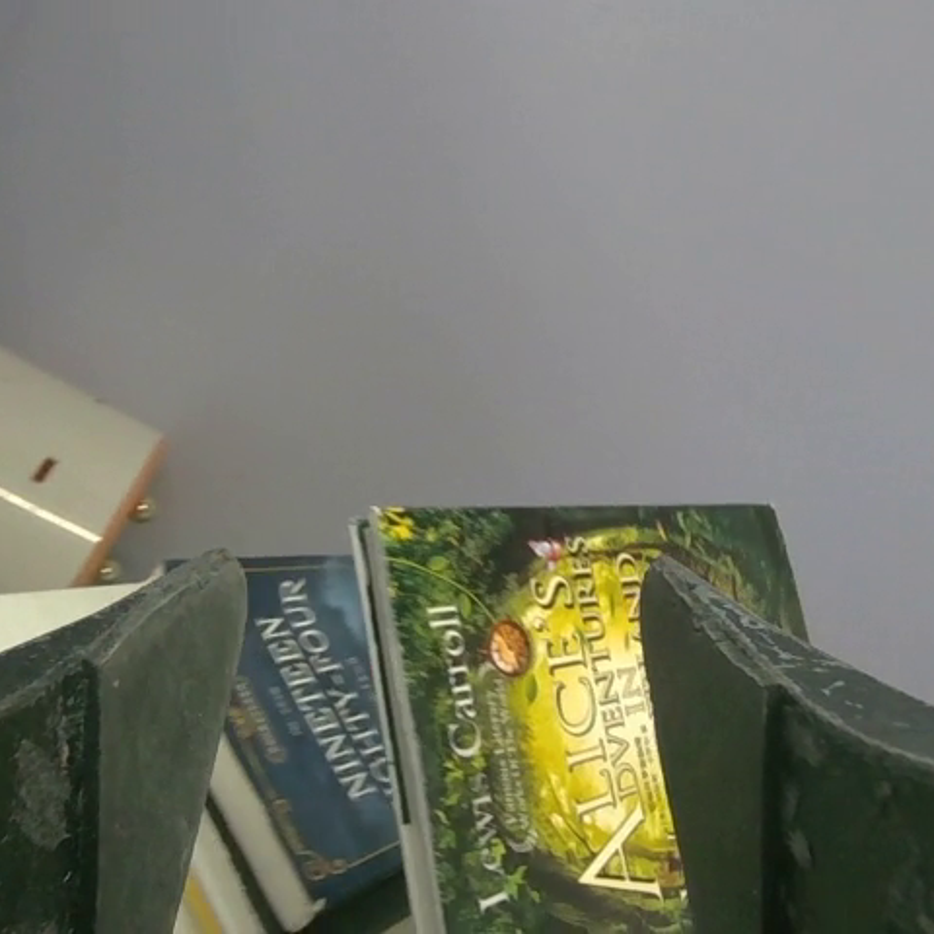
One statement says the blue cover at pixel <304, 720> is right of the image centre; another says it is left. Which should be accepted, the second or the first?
The second.
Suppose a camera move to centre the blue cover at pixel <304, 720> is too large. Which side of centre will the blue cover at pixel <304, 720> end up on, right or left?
Right.
